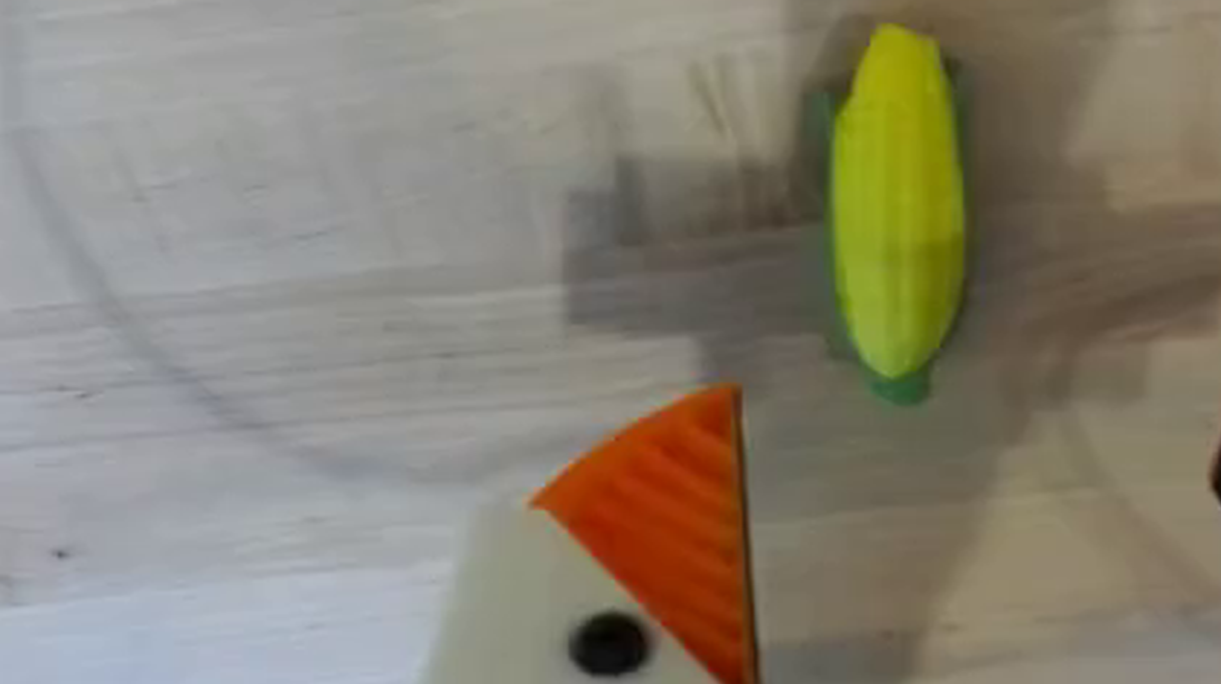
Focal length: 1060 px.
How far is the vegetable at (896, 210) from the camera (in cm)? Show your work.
Real size ≈ 9.3 cm
Edges: (896, 24), (896, 401)
Size in the image = 401 - 24 = 377 px
Distance from the camera = focal length × real size / size in the image = 1060 × 9.3 / 377 = 26.1 cm
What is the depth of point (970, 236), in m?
0.29
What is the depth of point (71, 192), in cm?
26.7
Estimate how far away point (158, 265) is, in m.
0.28
